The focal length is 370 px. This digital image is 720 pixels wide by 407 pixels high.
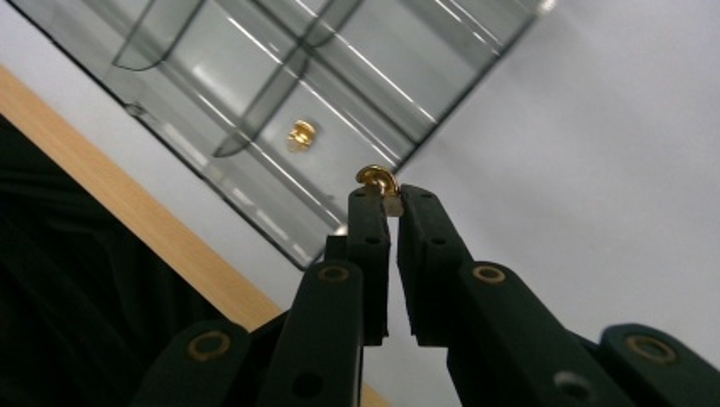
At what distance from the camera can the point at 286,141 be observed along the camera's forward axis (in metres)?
0.17

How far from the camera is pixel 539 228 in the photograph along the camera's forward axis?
6.38 inches

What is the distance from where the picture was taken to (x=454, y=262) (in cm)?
7.4

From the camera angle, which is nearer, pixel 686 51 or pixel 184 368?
pixel 184 368

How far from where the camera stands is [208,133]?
17.8 centimetres

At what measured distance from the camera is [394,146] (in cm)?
16.5

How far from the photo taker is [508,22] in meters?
0.15

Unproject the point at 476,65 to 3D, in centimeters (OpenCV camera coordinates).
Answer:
(4.9, -5.8, 15.4)

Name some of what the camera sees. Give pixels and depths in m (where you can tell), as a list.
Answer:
- clear plastic compartment box [281, 102]
- white bench [595, 170]: 0.154 m
- small gold-coloured metal fitting [379, 180]

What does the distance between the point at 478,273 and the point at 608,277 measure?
128 millimetres

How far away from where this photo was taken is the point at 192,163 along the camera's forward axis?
0.18m

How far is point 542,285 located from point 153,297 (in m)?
0.23

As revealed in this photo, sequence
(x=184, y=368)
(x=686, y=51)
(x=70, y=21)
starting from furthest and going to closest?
(x=70, y=21) → (x=686, y=51) → (x=184, y=368)

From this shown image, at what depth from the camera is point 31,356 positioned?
235 millimetres

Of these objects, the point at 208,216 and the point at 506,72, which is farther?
the point at 208,216

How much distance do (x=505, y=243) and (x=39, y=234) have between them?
29.0cm

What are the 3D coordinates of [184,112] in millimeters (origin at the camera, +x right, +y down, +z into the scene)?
(-85, -44, 178)

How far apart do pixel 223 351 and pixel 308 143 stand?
124mm
